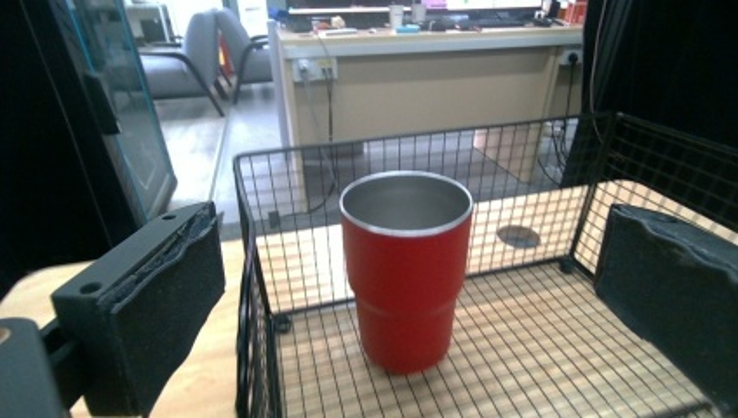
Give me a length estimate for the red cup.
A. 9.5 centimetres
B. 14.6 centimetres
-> B.
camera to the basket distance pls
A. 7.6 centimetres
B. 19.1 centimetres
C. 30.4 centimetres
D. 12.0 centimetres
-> C.
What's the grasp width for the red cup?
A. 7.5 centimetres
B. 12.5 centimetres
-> A.
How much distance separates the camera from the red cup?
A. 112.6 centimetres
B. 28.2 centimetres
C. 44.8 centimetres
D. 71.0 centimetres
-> B.
